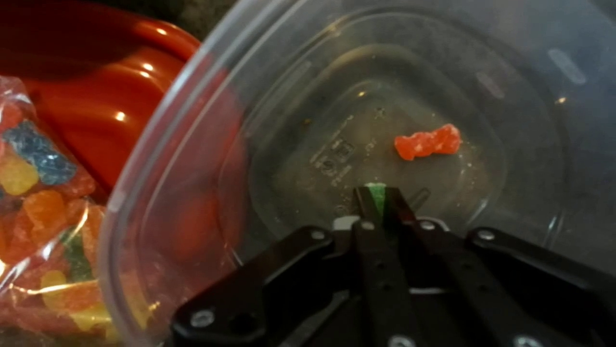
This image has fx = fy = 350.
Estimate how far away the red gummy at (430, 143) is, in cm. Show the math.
Real size ≈ 3.0 cm
Edges: (397, 152), (460, 136)
Apparent size = √((460 − 397)² + (152 − 136)²) = 65 px
Distance from the camera = focal length × real size ÷ apparent size = 350 × 3.0 ÷ 65 = 16.2 cm
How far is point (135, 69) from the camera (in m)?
0.15
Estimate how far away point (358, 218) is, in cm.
14.0
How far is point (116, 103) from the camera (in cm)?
15.6
